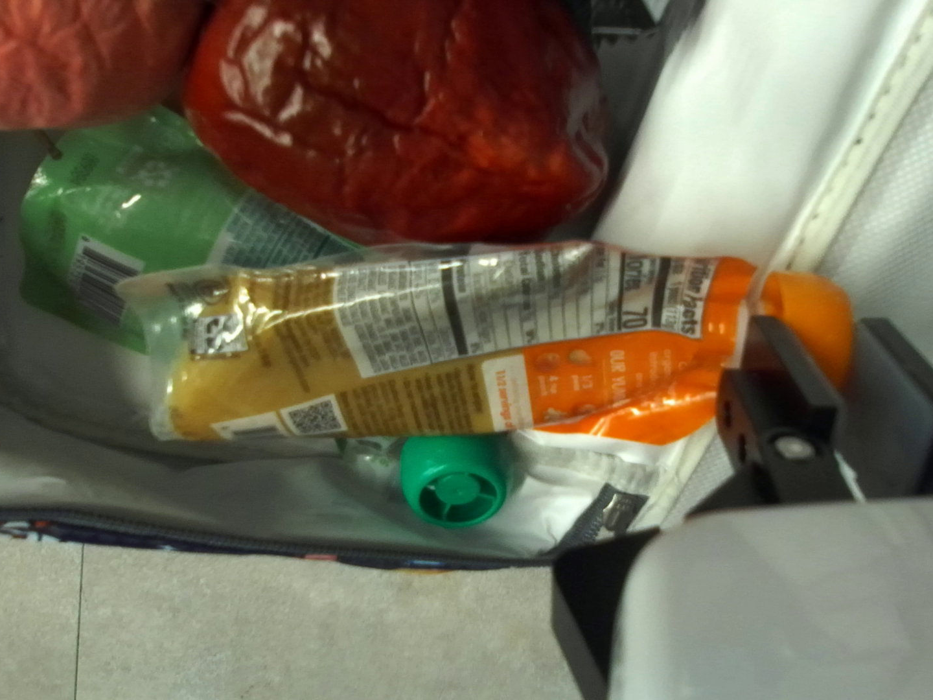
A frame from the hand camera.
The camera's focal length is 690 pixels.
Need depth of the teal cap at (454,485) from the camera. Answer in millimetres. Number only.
194
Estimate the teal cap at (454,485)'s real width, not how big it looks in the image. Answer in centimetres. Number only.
2.9
